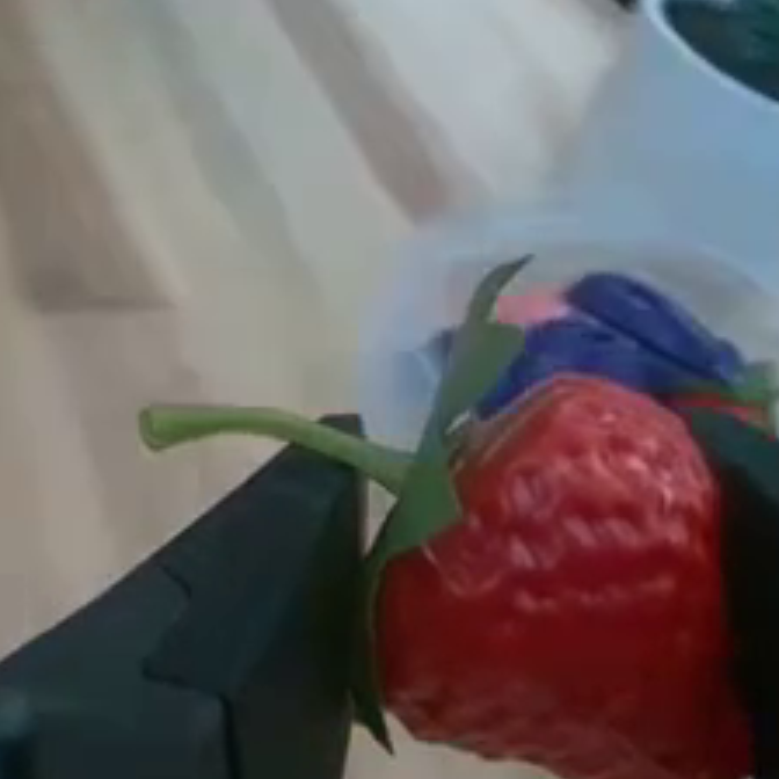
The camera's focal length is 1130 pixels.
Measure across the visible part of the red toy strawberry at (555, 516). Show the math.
Physical size ≈ 3.3 cm
Edge pixels: (369, 661), (680, 420)
Size in pixels = √((680 - 369)² + (661 - 420)²) = 393 px
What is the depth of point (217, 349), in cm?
29.5
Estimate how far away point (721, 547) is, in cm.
9.0
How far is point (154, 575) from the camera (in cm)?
7.2
